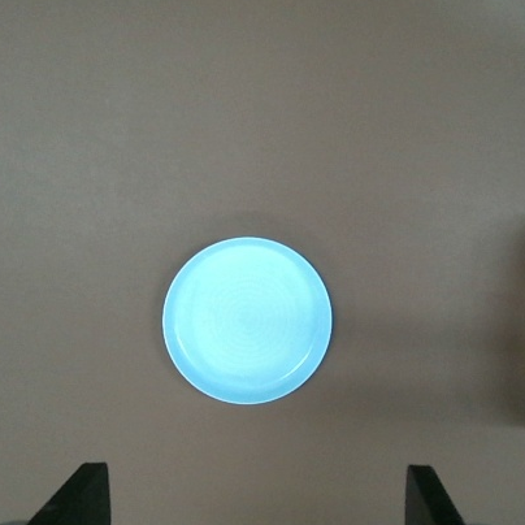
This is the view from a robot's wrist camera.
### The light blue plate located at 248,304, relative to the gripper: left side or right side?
left

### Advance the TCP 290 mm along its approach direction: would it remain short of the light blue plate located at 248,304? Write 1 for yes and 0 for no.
1

